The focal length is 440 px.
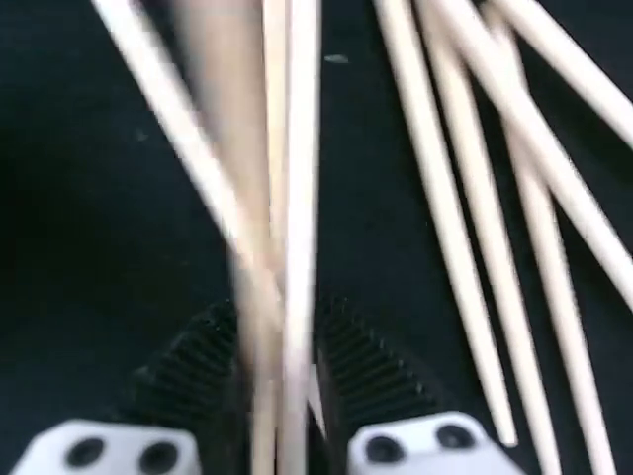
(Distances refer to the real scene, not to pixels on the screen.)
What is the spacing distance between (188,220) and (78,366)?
5.5cm

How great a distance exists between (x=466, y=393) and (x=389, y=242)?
0.052 meters

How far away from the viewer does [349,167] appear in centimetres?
11.3

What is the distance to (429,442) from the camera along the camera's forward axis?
7.4cm

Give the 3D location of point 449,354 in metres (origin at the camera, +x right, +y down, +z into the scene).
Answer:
(0.035, 0.033, 0.127)

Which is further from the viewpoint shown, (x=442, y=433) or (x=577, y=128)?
(x=577, y=128)

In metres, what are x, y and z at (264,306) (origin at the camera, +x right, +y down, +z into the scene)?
(-0.017, 0.019, 0.121)

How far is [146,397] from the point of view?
0.278 ft

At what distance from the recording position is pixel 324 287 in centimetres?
12.1

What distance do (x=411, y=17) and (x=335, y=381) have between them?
8.3 cm

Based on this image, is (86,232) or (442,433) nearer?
(442,433)

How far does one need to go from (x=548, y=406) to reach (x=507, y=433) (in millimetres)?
15

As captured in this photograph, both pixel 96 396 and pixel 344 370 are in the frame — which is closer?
pixel 344 370

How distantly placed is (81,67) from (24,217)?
0.042 metres

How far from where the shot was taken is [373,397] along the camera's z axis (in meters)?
0.088

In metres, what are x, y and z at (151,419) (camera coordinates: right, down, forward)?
(-0.031, 0.032, 0.080)

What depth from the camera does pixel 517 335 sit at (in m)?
0.123

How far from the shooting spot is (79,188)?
11.4 cm

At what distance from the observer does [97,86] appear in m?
0.107

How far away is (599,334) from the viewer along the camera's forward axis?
125 millimetres

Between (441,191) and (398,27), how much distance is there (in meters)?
0.040
